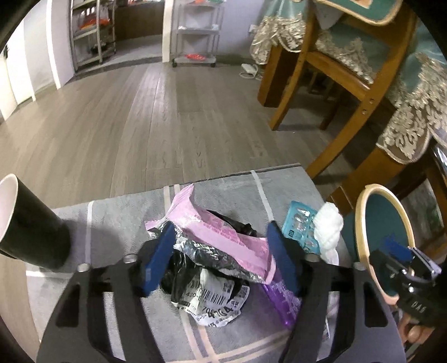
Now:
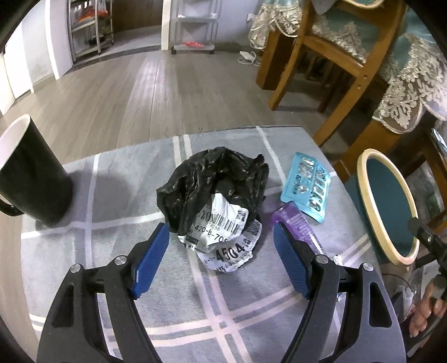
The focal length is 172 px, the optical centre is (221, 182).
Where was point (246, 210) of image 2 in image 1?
[233, 282]
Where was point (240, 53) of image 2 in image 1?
[242, 66]
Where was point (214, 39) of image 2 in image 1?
[215, 51]
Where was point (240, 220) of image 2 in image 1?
[226, 292]
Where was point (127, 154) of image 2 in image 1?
[119, 206]
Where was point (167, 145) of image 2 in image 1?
[157, 199]
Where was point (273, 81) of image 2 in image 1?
[274, 98]
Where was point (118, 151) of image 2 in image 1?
[110, 201]
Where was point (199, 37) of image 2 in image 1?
[200, 49]
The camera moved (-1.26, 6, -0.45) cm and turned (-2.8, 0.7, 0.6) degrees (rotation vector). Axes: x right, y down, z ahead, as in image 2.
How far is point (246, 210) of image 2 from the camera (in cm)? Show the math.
In image 1: (233, 282)
Lens distortion: too large to triangulate
Depth by eye ~ 14.2 cm
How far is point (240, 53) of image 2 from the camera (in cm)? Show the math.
In image 1: (242, 66)
Lens distortion: too large to triangulate
Depth by eye ~ 118.5 cm
